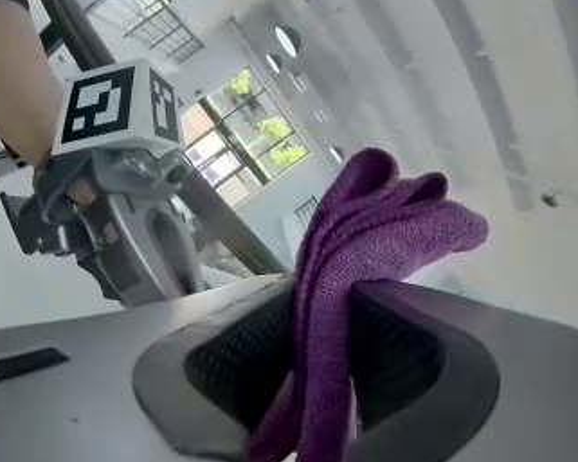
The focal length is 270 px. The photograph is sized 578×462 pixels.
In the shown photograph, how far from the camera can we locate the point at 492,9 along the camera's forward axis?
171.4cm

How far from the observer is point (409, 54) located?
141.06 inches

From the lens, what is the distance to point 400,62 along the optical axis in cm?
373.3

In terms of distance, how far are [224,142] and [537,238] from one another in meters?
8.06

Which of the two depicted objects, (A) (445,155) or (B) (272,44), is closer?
(A) (445,155)

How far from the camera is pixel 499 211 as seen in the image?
4190mm

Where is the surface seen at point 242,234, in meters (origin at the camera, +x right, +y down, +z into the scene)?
(-0.129, 0.012, 0.772)

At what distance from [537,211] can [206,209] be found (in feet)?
16.71

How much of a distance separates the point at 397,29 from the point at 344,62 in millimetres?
2177

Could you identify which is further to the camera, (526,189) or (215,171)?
(215,171)

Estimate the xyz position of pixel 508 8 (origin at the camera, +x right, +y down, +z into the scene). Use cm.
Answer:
(217.5, -204.6, 153.2)

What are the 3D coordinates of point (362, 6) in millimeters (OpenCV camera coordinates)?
(1139, -3534, 3229)

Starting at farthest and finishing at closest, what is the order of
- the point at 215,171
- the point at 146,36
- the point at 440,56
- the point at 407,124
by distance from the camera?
the point at 215,171 > the point at 407,124 > the point at 146,36 > the point at 440,56

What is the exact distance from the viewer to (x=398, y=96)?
4.51m

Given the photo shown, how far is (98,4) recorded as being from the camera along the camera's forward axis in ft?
6.75

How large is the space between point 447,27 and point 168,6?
4.43m

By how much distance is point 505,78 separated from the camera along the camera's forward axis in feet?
7.56

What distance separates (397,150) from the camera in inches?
239.82

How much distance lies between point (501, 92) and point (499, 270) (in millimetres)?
2755

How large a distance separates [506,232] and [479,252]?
23.00 inches

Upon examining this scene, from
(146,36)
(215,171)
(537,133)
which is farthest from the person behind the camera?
(215,171)

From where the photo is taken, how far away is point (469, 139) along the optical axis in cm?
385.1

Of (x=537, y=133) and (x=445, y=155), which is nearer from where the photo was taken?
(x=537, y=133)
